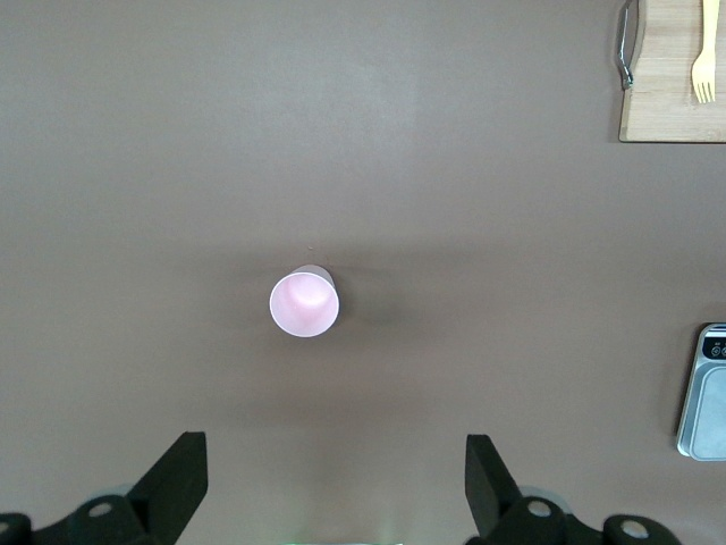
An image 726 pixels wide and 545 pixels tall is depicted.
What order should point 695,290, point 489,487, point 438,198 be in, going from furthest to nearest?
point 695,290, point 438,198, point 489,487

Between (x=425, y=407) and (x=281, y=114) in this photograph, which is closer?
(x=281, y=114)

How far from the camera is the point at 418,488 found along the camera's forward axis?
2.135ft

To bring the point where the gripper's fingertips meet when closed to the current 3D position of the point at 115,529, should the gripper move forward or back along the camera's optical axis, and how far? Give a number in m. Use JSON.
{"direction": "back", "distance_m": 0.068}

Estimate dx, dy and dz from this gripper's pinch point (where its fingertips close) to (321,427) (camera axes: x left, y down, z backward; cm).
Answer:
(5.3, 14.9, -45.4)

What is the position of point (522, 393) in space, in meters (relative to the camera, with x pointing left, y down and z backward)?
(-0.219, 0.163, -0.615)

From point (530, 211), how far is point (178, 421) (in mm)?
549

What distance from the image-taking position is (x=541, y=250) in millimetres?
562

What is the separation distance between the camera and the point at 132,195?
526 mm

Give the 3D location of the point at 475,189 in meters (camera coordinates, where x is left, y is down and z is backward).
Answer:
(-0.134, -0.108, -0.539)

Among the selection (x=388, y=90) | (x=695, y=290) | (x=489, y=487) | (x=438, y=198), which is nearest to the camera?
(x=489, y=487)

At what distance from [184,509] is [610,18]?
612mm

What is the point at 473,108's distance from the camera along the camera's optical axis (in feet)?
1.69

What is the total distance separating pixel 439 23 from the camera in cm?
48.9

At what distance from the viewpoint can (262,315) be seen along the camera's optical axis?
572mm

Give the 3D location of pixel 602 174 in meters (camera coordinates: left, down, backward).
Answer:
(-0.292, -0.127, -0.540)

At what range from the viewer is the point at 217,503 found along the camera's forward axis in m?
0.65

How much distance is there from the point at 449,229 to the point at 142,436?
509mm

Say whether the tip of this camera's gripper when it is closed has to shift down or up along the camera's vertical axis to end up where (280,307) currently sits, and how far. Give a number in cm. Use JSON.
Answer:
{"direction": "up", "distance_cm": 2.8}

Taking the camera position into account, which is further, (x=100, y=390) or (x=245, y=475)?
(x=245, y=475)

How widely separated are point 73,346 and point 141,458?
0.605 feet

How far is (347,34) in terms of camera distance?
0.49 meters

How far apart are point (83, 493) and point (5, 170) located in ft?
1.49

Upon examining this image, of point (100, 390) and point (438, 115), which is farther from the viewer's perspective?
point (100, 390)

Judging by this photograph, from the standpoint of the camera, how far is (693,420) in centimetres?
61.3

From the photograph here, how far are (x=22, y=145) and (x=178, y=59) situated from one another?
0.21m

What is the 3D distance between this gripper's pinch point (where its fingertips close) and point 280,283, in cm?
36.1
